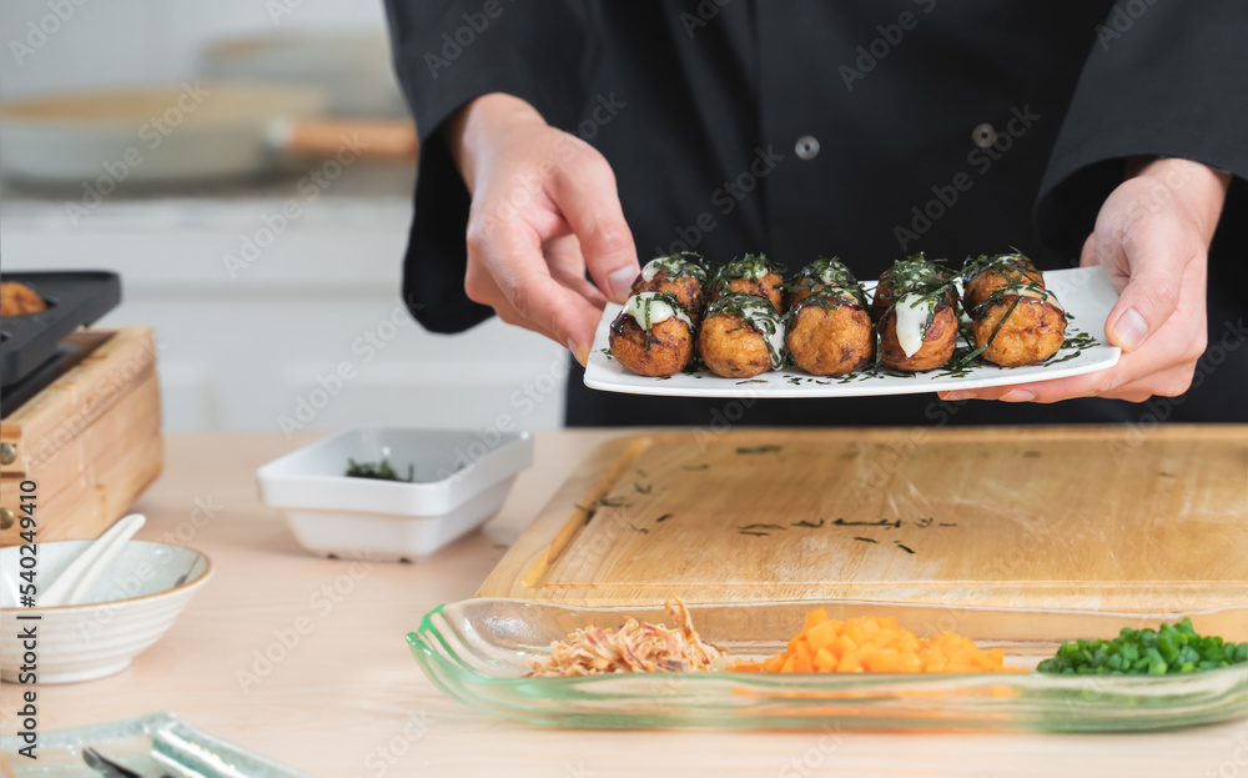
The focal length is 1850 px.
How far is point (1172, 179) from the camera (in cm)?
87.0
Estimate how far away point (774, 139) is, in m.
1.055
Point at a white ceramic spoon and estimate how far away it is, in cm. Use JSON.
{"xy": [90, 563], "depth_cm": 77.9}
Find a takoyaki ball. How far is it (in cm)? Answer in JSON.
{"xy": [1018, 330], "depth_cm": 81.9}
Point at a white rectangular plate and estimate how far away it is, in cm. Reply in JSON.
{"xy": [862, 384], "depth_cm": 78.6}
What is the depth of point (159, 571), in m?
0.780
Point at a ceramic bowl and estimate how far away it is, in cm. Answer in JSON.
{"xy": [393, 505], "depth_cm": 85.3}
